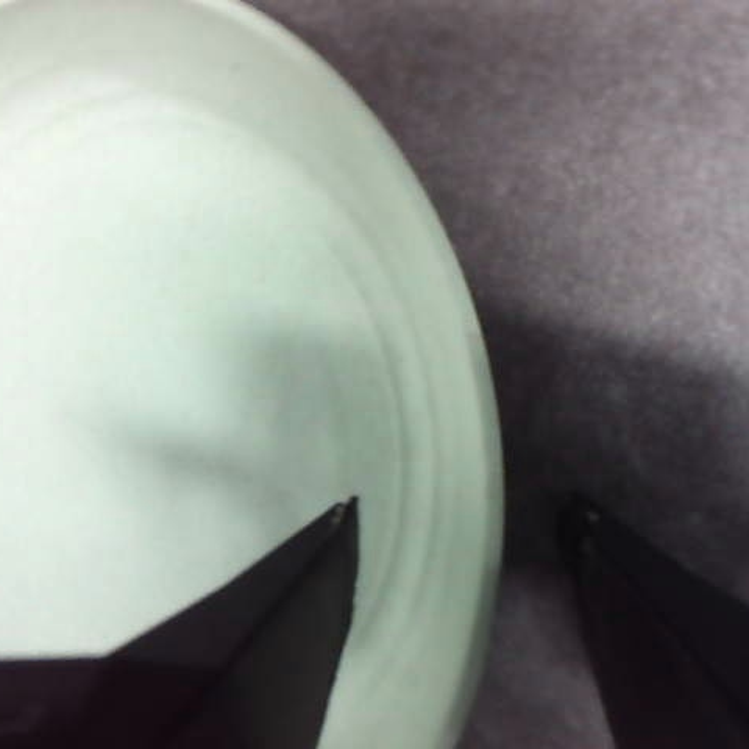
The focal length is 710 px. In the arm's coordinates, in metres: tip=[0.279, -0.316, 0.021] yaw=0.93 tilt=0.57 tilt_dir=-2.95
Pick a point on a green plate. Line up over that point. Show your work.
Green plate: pixel (156, 312)
Where the gripper would land: (463, 518)
Offset right in the image: about -0.068 m
Offset up in the image: about 0.041 m
Image right, in the arm's axes = (cos(yaw), sin(yaw)) = (cos(0.93), sin(0.93)) = (0.598, 0.802)
Image up, in the arm's axes = (-sin(yaw), cos(yaw)) = (-0.802, 0.598)
Move = offset right * image right + offset up * image up = -0.068 * (0.598, 0.802) + 0.041 * (-0.802, 0.598) = (-0.074, -0.030) m
New position = tip + move = (0.279, -0.316) + (-0.074, -0.030) = (0.205, -0.346) m
Distance to move = sqrt((-0.074)^2 + (-0.030)^2) = 0.080 m
Already lined up (within 0.02 m)? 0.080 >= 0.02, so no
